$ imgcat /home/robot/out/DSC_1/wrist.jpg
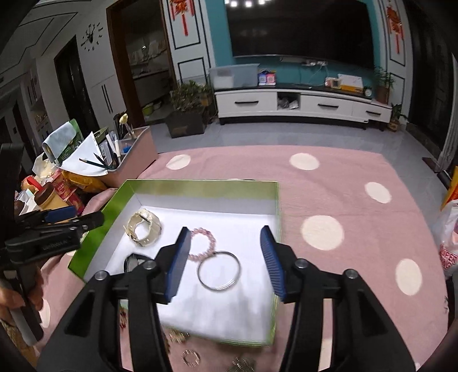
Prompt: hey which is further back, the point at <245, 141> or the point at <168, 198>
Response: The point at <245, 141>.

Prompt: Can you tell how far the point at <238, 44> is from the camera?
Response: 55.3 inches.

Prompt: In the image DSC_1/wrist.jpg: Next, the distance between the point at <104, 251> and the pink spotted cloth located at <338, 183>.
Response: 18.7 inches.

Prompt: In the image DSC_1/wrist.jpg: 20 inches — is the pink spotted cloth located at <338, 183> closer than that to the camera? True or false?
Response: True.

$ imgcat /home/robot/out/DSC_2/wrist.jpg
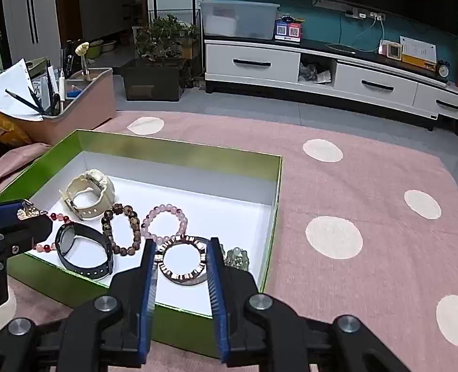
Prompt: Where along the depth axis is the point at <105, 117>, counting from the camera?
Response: 21.2 inches.

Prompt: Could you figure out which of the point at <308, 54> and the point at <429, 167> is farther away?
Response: The point at <308, 54>.

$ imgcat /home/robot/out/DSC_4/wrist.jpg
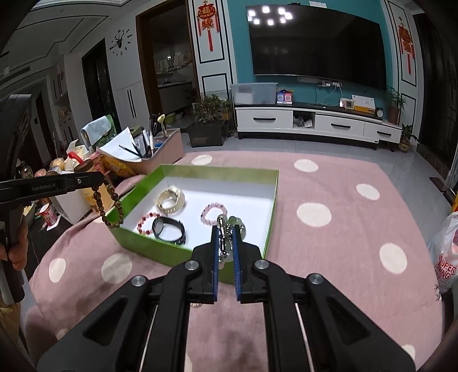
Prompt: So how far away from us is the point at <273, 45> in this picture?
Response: 56.4 inches.

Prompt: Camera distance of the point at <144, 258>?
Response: 10.8 inches.

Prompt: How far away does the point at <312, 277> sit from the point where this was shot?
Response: 2.4 inches.

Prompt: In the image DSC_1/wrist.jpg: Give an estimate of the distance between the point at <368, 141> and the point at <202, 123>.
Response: 66.9 inches.

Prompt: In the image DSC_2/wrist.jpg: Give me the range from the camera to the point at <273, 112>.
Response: 67.4 inches.

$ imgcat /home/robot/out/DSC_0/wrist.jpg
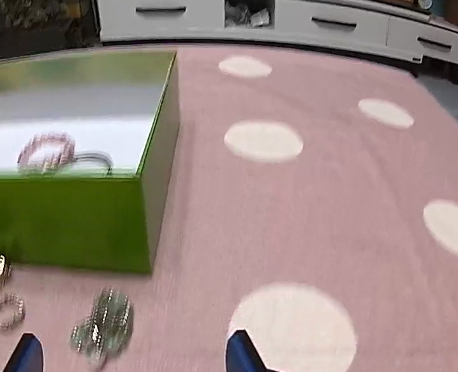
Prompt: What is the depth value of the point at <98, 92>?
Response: 14.5 inches.

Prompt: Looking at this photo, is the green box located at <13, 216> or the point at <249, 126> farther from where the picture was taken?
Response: The point at <249, 126>.

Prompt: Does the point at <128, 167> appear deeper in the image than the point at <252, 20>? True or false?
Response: False.

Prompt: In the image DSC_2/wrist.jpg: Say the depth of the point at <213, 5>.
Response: 61.4 inches.

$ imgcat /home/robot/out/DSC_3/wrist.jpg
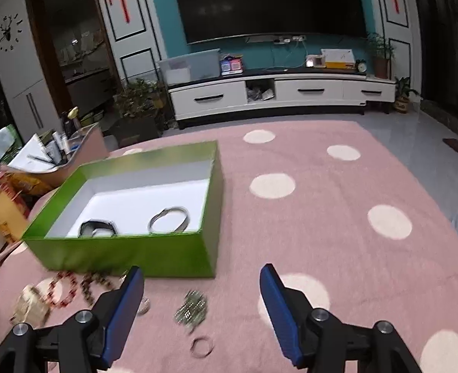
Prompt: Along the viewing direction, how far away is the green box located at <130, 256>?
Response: 9.1 inches.

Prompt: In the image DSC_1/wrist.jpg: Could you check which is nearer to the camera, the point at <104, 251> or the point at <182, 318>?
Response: The point at <182, 318>.

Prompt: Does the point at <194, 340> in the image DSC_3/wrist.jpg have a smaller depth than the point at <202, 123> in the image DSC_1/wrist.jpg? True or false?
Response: True.

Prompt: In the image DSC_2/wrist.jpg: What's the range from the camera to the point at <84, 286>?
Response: 7.3 inches.

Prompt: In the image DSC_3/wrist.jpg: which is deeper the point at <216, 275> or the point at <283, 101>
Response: The point at <283, 101>.

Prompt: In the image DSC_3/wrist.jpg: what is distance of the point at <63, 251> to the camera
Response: 9.3 inches.

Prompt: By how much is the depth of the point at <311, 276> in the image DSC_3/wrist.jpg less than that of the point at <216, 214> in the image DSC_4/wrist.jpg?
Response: 4.7 inches.

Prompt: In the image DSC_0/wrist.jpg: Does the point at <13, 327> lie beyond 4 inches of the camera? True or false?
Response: True.

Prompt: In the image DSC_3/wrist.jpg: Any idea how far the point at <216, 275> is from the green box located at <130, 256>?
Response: 3.9 inches.

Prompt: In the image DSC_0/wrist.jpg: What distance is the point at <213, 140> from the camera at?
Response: 14.3 inches.

